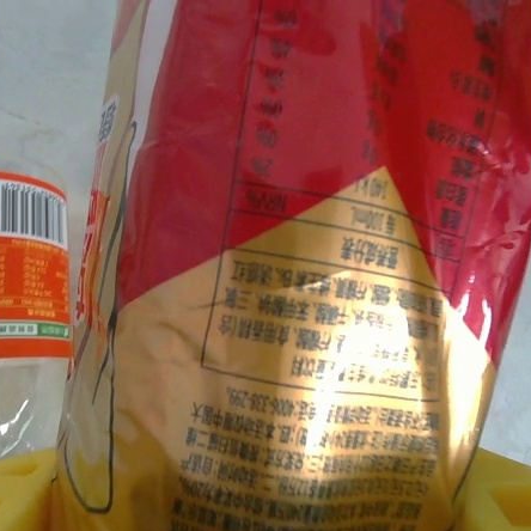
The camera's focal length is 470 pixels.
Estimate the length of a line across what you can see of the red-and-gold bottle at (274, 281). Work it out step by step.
Physical size ≈ 6.1 cm
Opposite edges: (85, 256), (512, 314)
Size in the image = √((512 - 85)² + (314 - 256)²) = 431 px
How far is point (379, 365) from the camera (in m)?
0.056
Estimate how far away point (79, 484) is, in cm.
6.5
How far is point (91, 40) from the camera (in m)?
0.304
